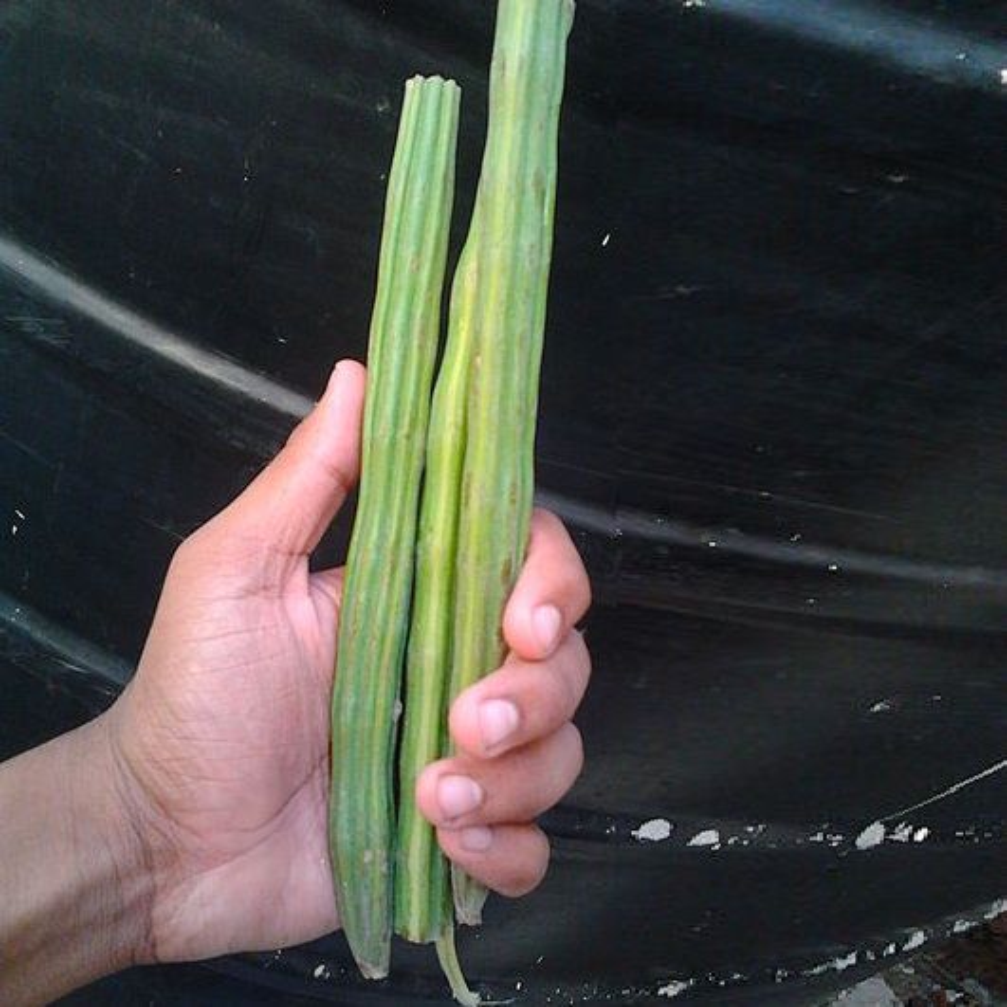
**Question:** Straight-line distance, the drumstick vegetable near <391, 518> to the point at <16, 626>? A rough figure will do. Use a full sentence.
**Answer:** From the drumstick vegetable near <391, 518> to the point at <16, 626> it is 9 inches.

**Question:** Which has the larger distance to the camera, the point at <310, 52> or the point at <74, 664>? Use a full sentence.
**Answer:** Of the point at <310, 52> and the point at <74, 664>, the one sitting further away is the point at <74, 664>.

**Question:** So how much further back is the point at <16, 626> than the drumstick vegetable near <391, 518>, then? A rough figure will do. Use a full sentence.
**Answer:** The difference in camera distance, the point at <16, 626> minus the drumstick vegetable near <391, 518>, is 7 inches.

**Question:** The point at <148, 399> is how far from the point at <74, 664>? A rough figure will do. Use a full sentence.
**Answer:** The point at <148, 399> lies at a distance from the point at <74, 664> of about 5 inches.

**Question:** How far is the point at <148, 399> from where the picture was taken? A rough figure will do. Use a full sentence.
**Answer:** The range from the camera to the point at <148, 399> is 26 inches.

